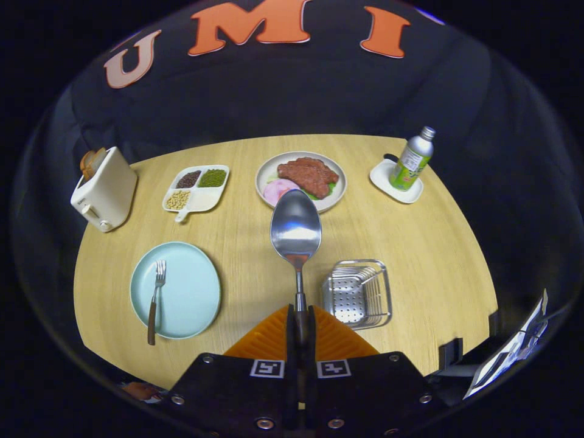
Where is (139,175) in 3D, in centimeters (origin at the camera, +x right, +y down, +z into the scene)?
(-54.1, -18.2, 53.5)

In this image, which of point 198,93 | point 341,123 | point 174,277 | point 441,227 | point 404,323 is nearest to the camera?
point 404,323

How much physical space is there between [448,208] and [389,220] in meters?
0.21

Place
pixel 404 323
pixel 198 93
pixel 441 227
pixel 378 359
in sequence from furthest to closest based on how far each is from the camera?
pixel 198 93 → pixel 441 227 → pixel 404 323 → pixel 378 359

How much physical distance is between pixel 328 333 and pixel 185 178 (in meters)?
0.54

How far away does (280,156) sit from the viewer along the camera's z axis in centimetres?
49.5

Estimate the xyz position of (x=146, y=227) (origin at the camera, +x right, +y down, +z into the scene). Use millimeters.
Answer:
(-364, 19, 401)

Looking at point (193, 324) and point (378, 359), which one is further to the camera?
point (193, 324)

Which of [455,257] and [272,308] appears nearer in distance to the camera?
[272,308]

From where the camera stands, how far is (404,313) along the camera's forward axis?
27.2cm

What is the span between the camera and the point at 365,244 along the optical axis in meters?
0.36

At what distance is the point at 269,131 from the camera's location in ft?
2.12

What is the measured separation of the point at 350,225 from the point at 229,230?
0.807 feet

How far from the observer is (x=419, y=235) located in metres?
0.37

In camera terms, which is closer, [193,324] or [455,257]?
[193,324]

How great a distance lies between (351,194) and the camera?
1.457 feet

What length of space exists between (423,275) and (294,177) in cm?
36.9

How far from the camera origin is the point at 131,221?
411 mm

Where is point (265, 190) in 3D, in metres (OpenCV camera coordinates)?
(-0.059, -0.074, 0.435)

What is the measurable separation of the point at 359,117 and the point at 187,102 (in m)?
0.60

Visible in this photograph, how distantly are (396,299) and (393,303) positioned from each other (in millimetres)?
10

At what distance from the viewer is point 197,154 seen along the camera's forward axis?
0.58m

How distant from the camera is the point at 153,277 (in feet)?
1.04
